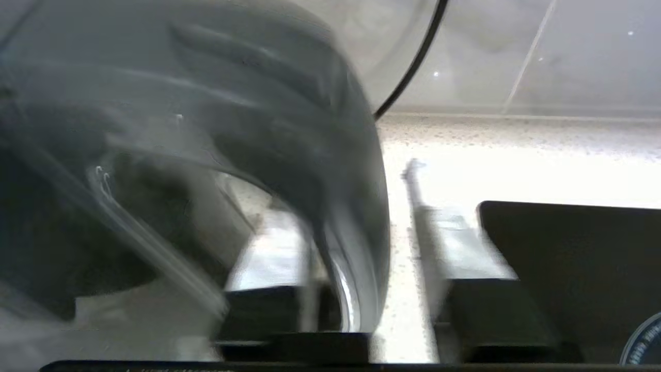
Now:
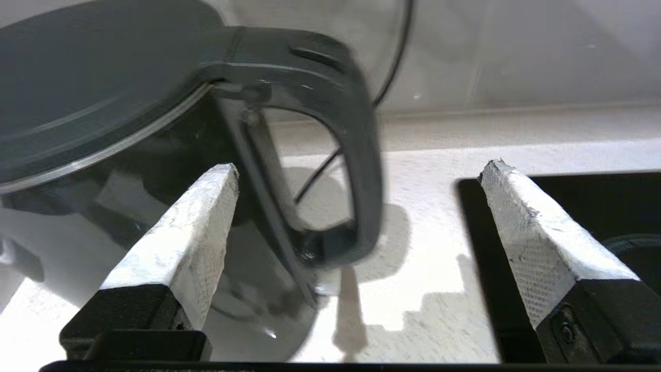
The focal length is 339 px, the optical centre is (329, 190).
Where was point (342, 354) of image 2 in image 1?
out of view
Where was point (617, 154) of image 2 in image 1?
out of view
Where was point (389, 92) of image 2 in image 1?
[410, 85]
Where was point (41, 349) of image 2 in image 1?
out of view
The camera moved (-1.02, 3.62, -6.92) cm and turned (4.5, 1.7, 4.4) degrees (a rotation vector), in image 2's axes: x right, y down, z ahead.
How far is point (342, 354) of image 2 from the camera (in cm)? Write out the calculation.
In image 1: out of view, so can't triangulate
Depth ≈ 28.0 cm
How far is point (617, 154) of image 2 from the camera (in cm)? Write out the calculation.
In image 1: out of view, so can't triangulate
Depth ≈ 38.8 cm
